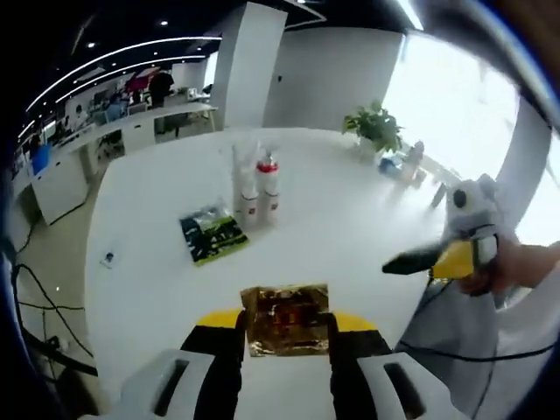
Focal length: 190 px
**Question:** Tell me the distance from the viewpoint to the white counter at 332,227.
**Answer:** I'd say 0.452 m.

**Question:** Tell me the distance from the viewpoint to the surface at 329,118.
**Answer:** I'd say 2.376 m.

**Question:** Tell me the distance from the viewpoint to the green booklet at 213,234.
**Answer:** I'd say 0.361 m.

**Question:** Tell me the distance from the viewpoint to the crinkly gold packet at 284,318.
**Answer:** I'd say 0.116 m.

